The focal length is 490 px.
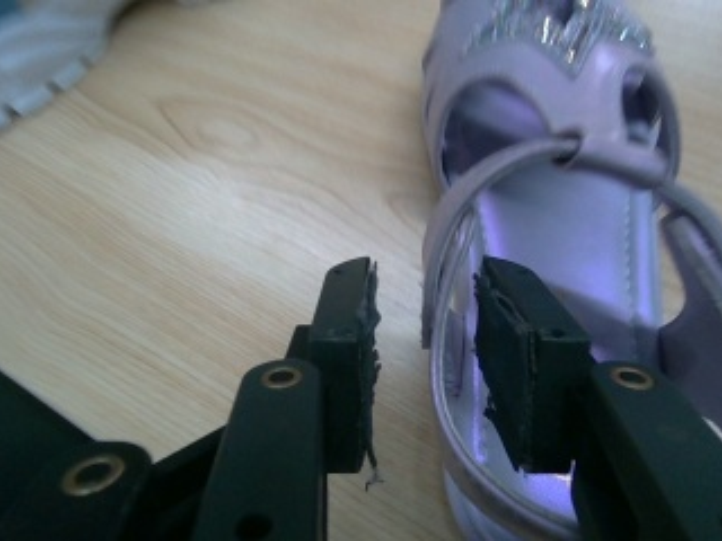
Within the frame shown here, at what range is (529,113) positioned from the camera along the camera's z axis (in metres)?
0.114

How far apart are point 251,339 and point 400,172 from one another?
7.3 centimetres

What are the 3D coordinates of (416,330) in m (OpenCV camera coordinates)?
(0.016, 0.018, 0.144)

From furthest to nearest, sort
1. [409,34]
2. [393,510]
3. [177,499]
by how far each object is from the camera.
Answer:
[409,34]
[393,510]
[177,499]

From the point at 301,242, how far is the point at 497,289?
0.083m

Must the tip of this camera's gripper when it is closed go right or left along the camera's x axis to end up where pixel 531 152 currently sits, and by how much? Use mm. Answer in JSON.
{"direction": "right", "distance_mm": 21}

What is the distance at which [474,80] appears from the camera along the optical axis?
0.393ft

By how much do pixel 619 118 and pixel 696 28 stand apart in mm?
118

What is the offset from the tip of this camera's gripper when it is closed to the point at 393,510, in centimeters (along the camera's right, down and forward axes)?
(-0.6, 5.4, 1.4)

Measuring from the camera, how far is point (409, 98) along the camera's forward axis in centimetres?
17.7

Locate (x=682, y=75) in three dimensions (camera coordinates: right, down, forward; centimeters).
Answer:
(11.4, -6.9, 16.7)

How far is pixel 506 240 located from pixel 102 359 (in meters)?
0.124

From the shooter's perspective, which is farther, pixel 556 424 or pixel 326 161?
pixel 326 161

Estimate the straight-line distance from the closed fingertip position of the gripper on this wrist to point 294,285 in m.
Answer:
0.055

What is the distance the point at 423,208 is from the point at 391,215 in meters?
0.011

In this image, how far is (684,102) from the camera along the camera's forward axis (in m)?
0.163

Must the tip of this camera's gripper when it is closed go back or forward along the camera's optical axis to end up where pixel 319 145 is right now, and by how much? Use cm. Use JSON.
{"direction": "forward", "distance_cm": 6.2}

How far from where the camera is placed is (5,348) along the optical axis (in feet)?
0.517

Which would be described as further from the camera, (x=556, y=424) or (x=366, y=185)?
(x=366, y=185)

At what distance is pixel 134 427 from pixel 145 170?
0.292ft

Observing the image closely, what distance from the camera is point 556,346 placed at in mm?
71

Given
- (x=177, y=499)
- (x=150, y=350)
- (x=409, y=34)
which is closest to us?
(x=177, y=499)

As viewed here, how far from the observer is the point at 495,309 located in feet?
0.283

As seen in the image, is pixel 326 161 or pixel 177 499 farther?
pixel 326 161

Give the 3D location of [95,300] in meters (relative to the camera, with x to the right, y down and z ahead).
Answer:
(-0.085, 0.010, 0.160)

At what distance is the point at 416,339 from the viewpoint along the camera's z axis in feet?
0.468

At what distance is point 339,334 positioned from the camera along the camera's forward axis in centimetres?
7.7
